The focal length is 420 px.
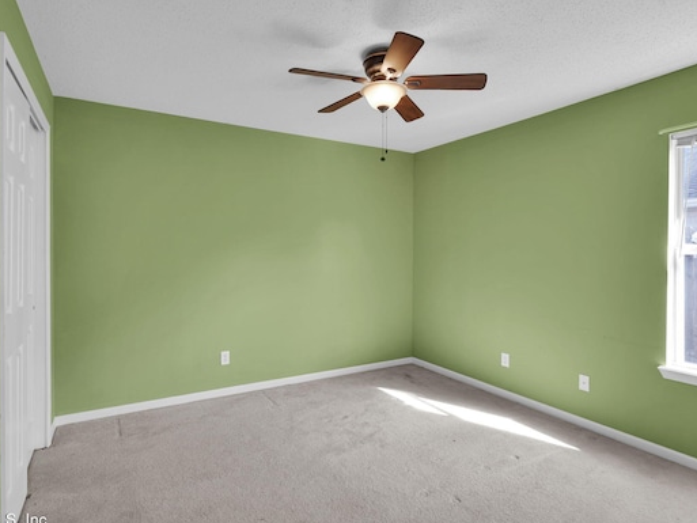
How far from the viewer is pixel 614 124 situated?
294 centimetres

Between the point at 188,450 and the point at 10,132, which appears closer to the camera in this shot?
the point at 10,132

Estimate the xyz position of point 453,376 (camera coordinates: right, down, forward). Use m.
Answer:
(1.04, 1.15, 4.25)

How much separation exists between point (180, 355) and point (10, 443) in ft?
5.46

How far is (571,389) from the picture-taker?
3259mm

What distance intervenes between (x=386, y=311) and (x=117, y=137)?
9.96 feet

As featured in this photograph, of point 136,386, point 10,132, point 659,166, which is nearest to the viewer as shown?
point 10,132

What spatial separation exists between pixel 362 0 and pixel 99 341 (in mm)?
2915

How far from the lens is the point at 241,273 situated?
12.1 feet

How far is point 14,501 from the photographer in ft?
6.20

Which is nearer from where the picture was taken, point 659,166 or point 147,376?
point 659,166

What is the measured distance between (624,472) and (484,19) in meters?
2.64

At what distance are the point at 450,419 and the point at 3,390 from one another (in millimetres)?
2793

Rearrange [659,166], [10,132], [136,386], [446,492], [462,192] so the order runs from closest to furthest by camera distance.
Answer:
[10,132]
[446,492]
[659,166]
[136,386]
[462,192]

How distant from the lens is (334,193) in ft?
13.8

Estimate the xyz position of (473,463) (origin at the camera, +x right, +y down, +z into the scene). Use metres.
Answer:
(0.76, 1.23, 2.61)

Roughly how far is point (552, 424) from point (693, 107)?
2.28m

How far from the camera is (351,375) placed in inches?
170

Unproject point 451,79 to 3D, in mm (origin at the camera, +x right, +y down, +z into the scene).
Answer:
(513, -912, 2109)

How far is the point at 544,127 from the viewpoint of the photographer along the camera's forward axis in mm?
3394

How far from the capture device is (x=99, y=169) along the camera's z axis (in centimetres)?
308

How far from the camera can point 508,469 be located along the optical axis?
2559 millimetres

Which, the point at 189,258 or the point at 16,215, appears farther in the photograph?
the point at 189,258
